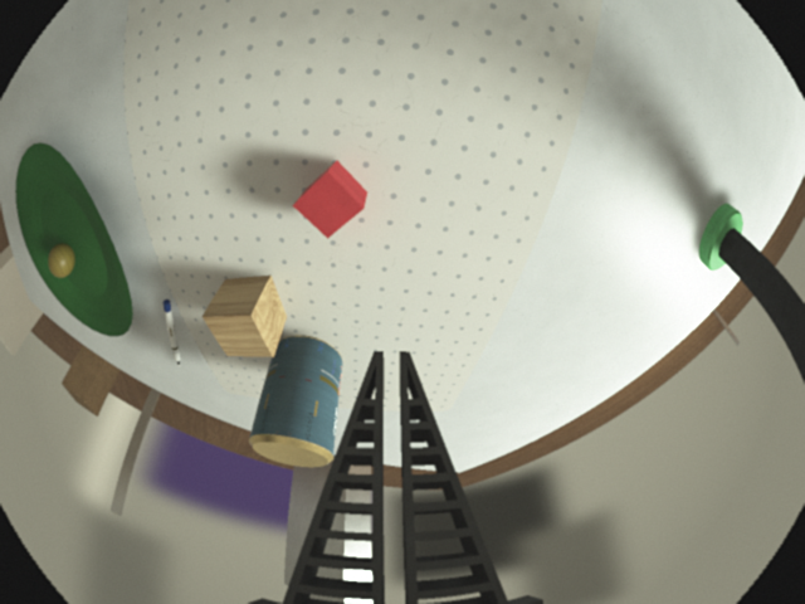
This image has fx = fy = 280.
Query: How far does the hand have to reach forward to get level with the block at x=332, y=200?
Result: 7.1 cm
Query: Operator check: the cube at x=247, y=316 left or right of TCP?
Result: left
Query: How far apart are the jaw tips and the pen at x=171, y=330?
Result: 28.1 cm
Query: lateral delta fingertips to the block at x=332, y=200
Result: left 3.2 cm
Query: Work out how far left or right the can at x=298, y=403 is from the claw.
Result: left 7.7 cm
